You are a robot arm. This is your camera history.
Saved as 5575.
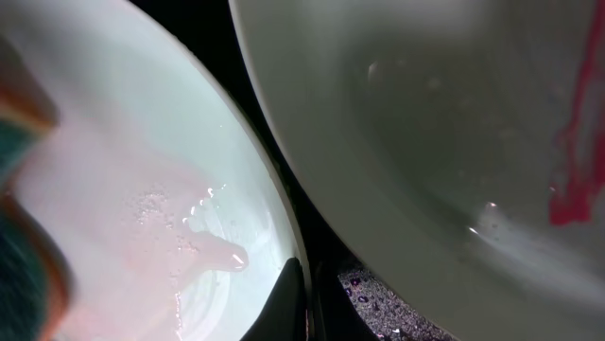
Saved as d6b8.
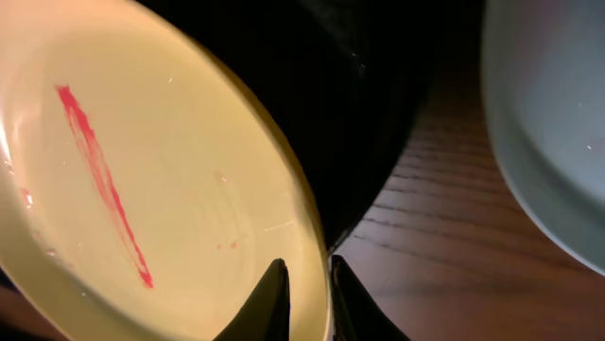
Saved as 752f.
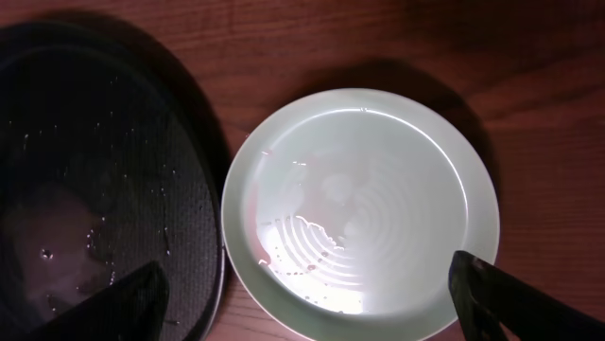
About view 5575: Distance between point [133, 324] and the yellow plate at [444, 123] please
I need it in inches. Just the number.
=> 5.6
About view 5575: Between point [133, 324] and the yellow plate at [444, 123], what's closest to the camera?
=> yellow plate at [444, 123]
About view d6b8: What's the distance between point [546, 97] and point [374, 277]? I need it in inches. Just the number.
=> 3.8
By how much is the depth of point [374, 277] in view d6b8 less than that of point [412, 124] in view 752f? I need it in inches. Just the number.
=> 2.3
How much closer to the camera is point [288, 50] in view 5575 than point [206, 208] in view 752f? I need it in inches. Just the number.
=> 7.1
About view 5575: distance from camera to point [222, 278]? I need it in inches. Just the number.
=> 4.4
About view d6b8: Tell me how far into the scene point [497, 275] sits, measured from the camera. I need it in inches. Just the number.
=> 4.9
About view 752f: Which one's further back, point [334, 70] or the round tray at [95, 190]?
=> round tray at [95, 190]
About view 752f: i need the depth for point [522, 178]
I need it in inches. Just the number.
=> 8.1
